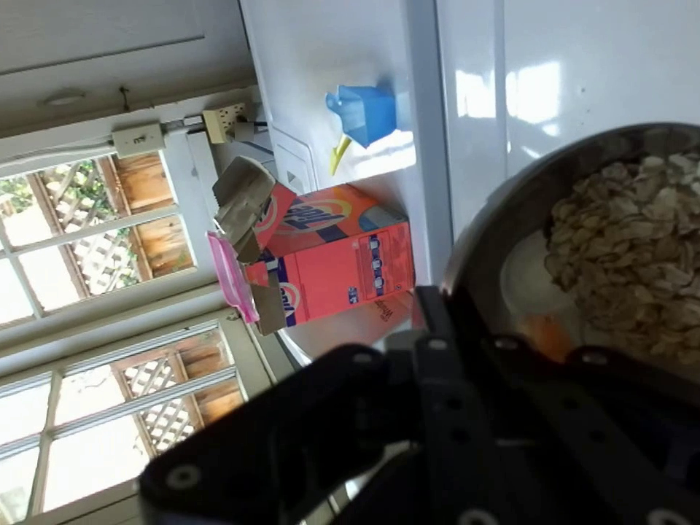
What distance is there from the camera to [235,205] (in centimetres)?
77.4

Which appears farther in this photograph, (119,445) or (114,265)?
(114,265)

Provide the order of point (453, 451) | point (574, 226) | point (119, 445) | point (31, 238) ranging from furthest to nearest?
point (31, 238)
point (119, 445)
point (574, 226)
point (453, 451)

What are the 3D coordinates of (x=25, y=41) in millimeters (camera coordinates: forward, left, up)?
(1203, 735, 501)

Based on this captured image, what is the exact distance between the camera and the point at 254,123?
55.08 inches

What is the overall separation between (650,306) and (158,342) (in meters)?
1.379

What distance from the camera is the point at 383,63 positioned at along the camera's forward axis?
24.67 inches

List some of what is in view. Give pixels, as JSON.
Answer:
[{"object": "silver bowl", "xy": [504, 211]}]

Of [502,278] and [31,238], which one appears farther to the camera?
[31,238]

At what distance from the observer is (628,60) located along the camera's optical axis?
325 millimetres

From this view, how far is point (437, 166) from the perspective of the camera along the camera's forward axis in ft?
2.022

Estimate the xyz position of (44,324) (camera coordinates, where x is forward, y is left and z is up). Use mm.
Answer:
(1373, 790, -162)

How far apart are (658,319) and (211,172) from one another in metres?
1.380

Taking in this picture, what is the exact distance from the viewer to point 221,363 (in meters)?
1.379

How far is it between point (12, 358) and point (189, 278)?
1.547 ft

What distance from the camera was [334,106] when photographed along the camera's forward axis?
0.698 meters

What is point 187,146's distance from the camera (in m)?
1.405

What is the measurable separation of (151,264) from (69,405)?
148.0cm
